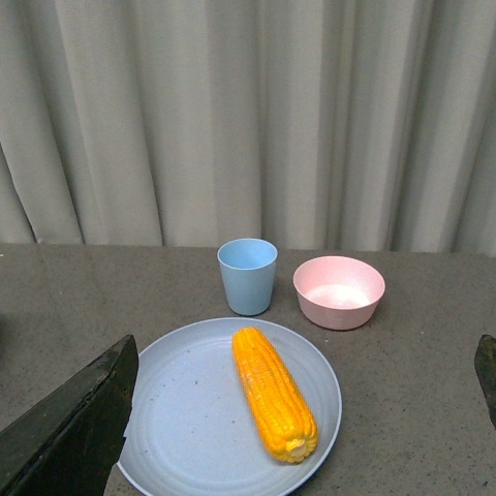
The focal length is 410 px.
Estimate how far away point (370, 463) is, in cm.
37.0
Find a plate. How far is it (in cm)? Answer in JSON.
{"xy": [193, 443], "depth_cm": 38.5}
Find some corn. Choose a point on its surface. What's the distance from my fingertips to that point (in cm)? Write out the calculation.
Where the fingertips would meet: pixel (295, 345), depth ≈ 10.0 cm
Corn: pixel (282, 415), depth ≈ 35.8 cm
Forward = object depth − fingertip depth = 35.8 − 10.0 = 25.8 cm
Right of the fingertips ≈ 0.9 cm
Down from the fingertips ≈ 12.0 cm
Total distance = √(forward² + right² + down²) = √(25.8² + 0.9² + 12.0²) = 28.5 cm
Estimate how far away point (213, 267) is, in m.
0.66
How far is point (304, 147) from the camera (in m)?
0.62
